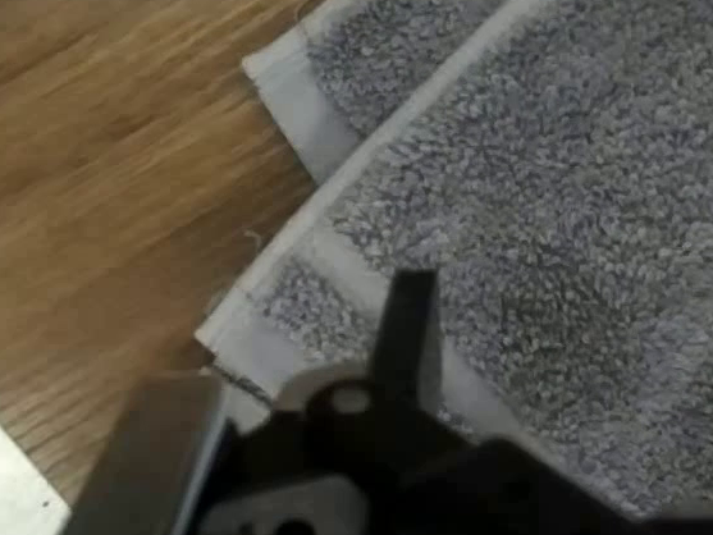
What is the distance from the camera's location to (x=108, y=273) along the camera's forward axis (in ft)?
0.78

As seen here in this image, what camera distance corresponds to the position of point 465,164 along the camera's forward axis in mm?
209

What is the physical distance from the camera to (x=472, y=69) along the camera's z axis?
0.20 metres

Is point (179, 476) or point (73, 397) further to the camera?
point (73, 397)

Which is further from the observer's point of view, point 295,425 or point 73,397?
point 73,397

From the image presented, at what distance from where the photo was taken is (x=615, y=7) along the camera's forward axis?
0.19 m

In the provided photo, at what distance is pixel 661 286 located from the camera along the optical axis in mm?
213

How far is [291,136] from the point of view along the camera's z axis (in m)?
0.22

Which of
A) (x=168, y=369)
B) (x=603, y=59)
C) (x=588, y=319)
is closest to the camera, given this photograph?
(x=603, y=59)

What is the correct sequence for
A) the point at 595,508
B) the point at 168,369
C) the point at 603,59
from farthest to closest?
the point at 168,369 > the point at 603,59 > the point at 595,508

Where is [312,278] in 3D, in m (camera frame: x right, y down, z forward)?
(-0.009, 0.002, 0.223)

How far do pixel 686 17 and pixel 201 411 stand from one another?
137mm

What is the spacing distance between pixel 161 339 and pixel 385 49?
0.295 ft

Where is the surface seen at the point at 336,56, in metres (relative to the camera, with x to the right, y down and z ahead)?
(-0.004, -0.047, 0.210)

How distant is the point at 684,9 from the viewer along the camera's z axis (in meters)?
0.19

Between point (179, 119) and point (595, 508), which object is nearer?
point (595, 508)

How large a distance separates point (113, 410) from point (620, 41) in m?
0.15

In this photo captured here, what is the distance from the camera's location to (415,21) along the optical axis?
8.03 inches

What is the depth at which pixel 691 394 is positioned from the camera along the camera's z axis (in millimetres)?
223

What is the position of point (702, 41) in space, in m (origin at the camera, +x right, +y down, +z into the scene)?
(0.075, -0.049, 0.193)

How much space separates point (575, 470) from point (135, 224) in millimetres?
121

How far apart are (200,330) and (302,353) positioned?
0.02m

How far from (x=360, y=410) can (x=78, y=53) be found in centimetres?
13.7
